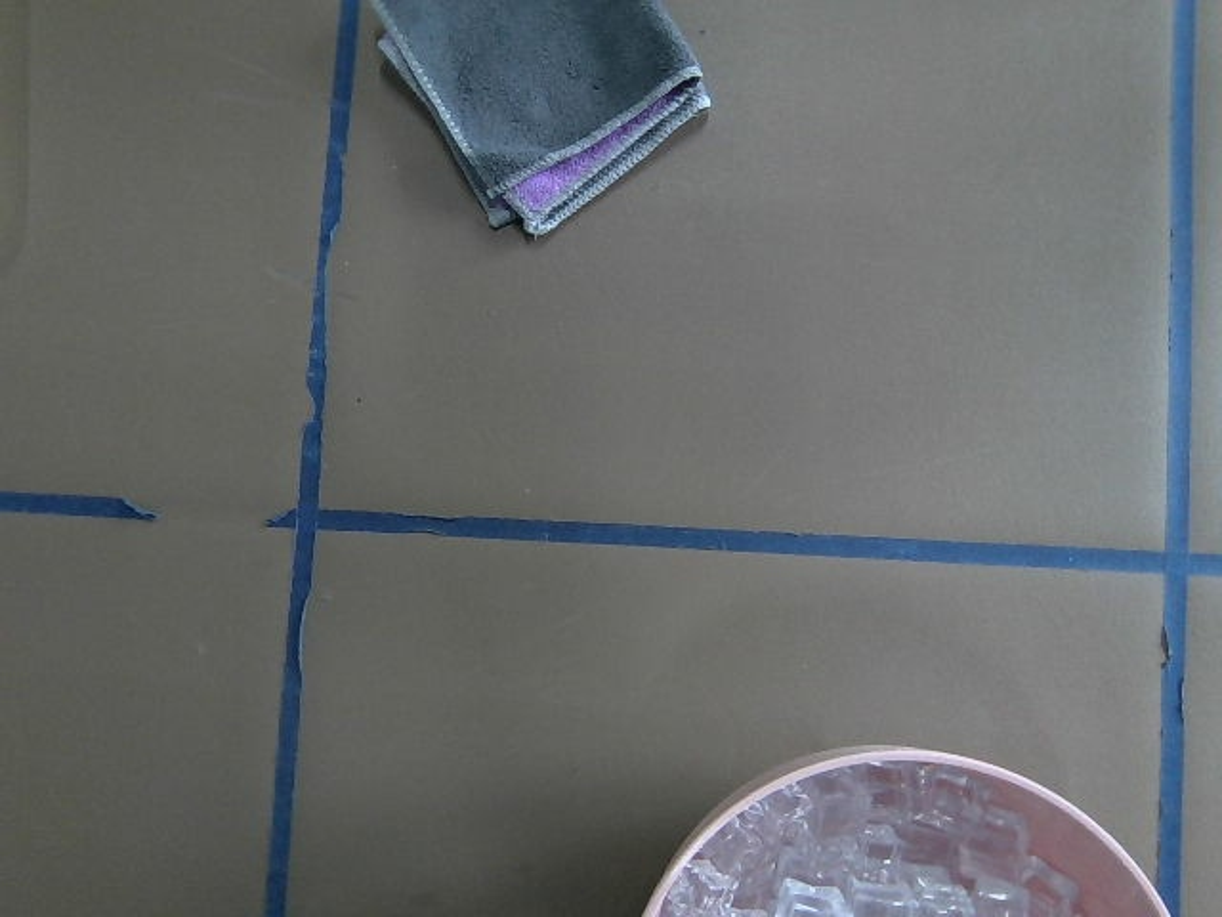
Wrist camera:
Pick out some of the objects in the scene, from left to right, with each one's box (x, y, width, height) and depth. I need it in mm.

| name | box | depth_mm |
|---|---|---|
| gray folded cloth | [374, 0, 336, 235] | 417 |
| pink round container | [643, 747, 526, 170] | 318 |
| clear plastic cube | [802, 770, 67, 67] | 348 |
| clear plastic cube | [859, 823, 42, 42] | 349 |
| clear plastic cube | [861, 762, 59, 61] | 351 |
| clear plastic cube | [895, 820, 65, 45] | 351 |
| clear plastic cube | [899, 864, 54, 32] | 348 |
| clear plastic cube | [916, 766, 73, 67] | 349 |
| clear plastic cube | [959, 806, 70, 77] | 348 |

